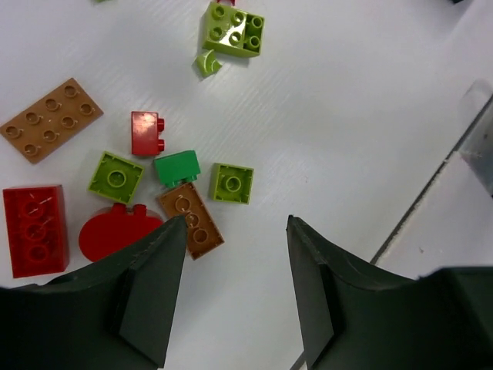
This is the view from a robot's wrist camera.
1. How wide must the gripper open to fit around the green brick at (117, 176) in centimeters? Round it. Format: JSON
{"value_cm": 3}
